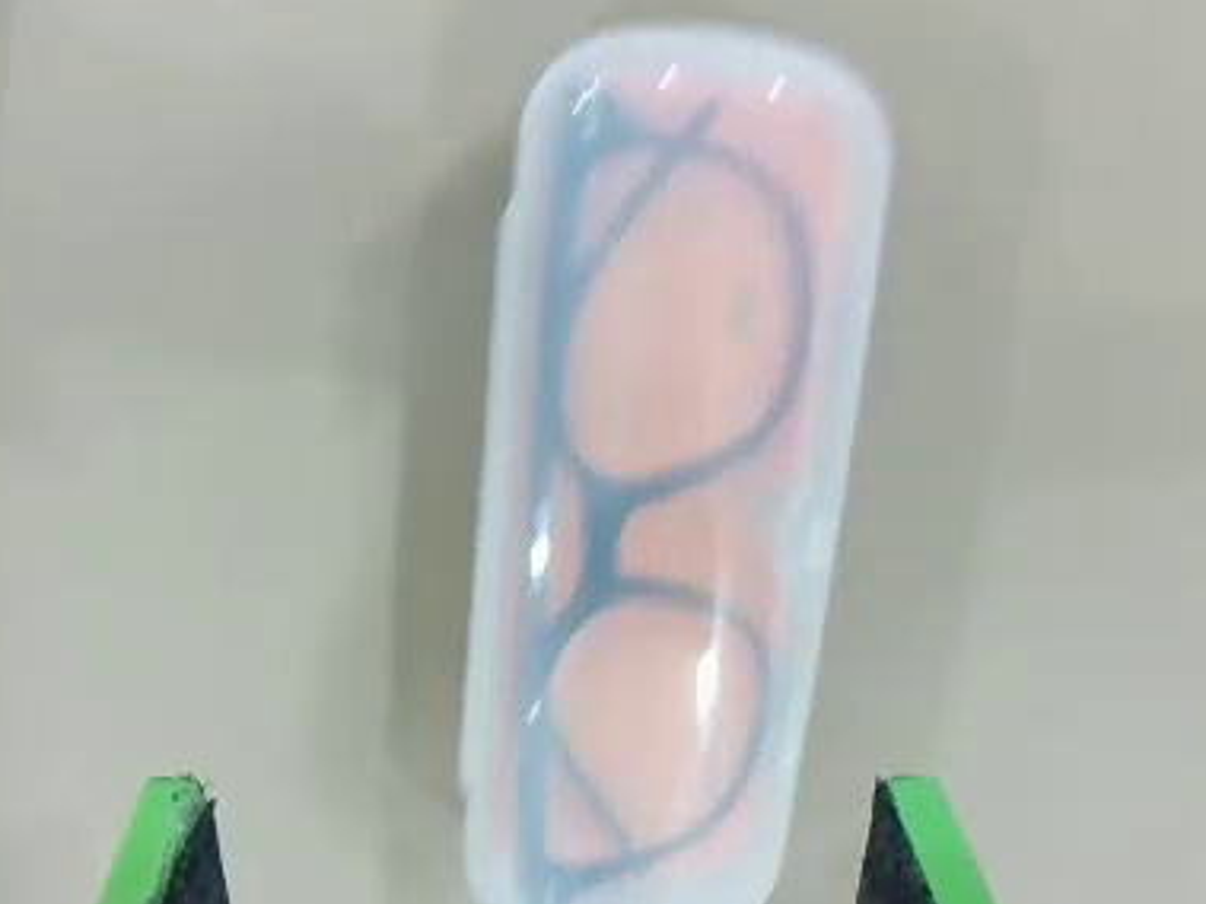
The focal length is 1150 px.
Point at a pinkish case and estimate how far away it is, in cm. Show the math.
Pixel: (669, 482)
Edges: (482, 469), (838, 518)
Size in pixels = √((838 - 482)² + (518 - 469)²) = 359 px
Actual size ≈ 6.4 cm
Depth = focal length · actual size / size in pixels = 1150 · 6.4 / 359 = 20.5 cm
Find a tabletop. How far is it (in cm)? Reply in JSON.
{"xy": [81, 211], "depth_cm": 19.1}
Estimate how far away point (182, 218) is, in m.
0.194
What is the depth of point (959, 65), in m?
0.201
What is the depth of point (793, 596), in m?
0.205
